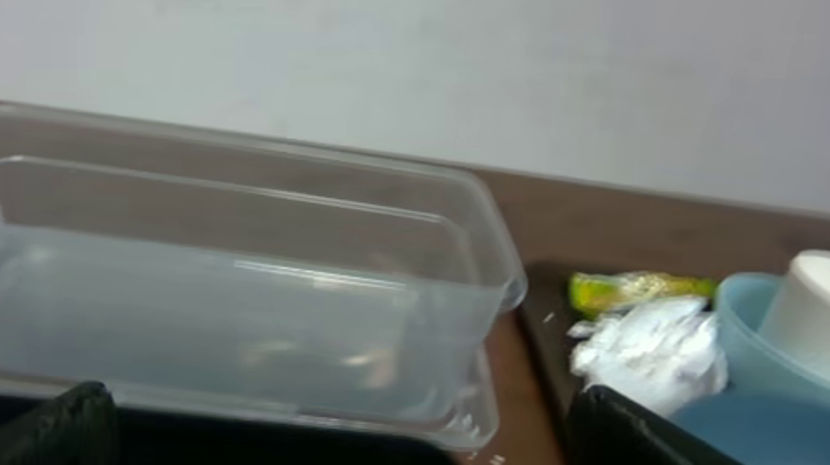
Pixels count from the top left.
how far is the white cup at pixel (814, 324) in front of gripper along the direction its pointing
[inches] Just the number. 7.4
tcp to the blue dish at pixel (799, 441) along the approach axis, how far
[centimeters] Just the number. 13.3
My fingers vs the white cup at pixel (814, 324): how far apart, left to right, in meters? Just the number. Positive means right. 0.280
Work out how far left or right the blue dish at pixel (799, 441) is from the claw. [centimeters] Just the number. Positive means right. 24.3
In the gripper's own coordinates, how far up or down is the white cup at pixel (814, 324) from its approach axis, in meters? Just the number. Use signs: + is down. 0.119
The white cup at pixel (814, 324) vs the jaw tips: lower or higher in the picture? higher
